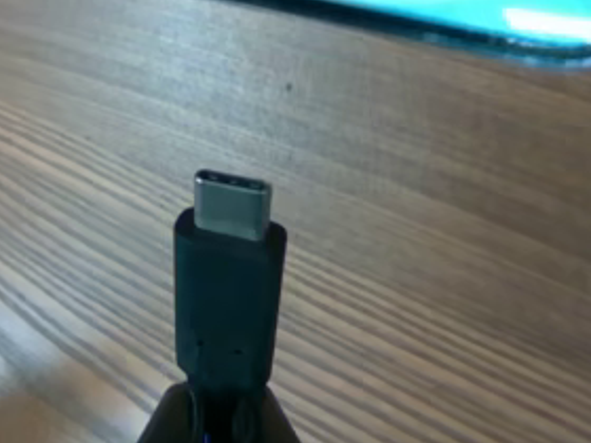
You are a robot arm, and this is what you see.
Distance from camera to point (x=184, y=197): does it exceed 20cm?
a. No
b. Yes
b
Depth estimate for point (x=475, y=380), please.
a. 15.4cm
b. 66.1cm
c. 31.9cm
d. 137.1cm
c
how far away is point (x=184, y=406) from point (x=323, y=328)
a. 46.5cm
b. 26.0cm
b
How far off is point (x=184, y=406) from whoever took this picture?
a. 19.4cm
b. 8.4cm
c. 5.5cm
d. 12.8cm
b
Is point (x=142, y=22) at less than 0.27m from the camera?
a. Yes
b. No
b
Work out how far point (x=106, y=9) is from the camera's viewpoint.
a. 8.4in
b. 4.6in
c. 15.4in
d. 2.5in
c
